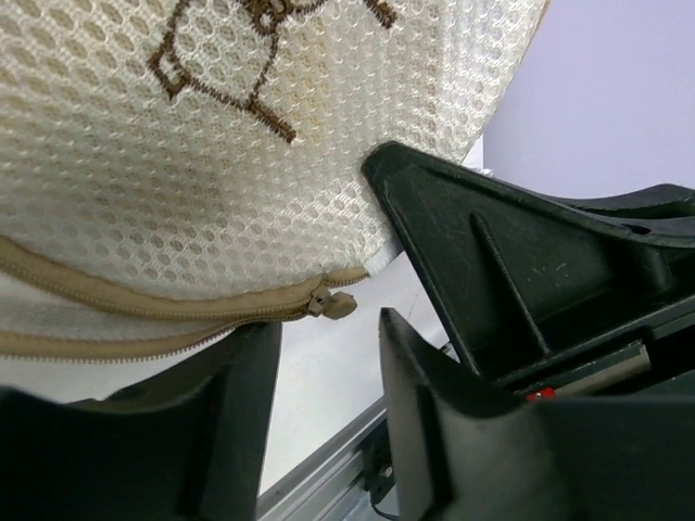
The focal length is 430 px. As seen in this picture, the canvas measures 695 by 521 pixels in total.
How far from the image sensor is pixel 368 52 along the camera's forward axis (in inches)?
4.29

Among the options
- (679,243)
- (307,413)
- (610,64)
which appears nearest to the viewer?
(679,243)

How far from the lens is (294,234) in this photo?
0.403ft

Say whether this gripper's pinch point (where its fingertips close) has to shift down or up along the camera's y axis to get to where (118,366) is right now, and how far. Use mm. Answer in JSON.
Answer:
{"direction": "down", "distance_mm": 34}

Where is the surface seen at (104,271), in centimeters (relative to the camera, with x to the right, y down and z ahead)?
(-6.0, 0.2, 10.4)

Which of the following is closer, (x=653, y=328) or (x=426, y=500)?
(x=426, y=500)

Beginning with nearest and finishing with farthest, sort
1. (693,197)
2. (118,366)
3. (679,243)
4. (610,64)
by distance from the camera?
(679,243), (693,197), (118,366), (610,64)

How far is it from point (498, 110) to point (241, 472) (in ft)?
2.083

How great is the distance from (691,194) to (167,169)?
170 millimetres

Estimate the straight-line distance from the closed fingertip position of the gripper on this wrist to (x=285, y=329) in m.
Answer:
0.161

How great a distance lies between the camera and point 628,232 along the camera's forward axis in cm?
11.9

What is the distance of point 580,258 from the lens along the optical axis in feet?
0.419

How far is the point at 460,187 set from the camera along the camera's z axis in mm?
123

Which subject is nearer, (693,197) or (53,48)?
(53,48)

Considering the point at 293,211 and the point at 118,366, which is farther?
the point at 118,366

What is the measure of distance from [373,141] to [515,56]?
4.7cm

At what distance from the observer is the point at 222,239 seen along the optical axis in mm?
116

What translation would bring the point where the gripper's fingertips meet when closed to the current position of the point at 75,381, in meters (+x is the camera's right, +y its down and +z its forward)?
(-0.119, 0.037, 0.044)

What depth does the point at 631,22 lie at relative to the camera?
50.8 cm

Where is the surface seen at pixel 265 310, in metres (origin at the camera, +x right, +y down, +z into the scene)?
(-0.023, 0.014, 0.124)

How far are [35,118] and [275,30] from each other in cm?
5.5

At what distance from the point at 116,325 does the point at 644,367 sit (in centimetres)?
14.7

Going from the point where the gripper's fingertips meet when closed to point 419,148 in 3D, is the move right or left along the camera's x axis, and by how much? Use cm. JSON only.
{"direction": "right", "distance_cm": 2.8}

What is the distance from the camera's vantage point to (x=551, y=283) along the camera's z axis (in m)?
0.129

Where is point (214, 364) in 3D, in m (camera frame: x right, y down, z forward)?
(-0.028, 0.022, 0.091)

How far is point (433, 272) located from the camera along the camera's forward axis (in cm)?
13.0

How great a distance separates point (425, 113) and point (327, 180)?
1.32 inches
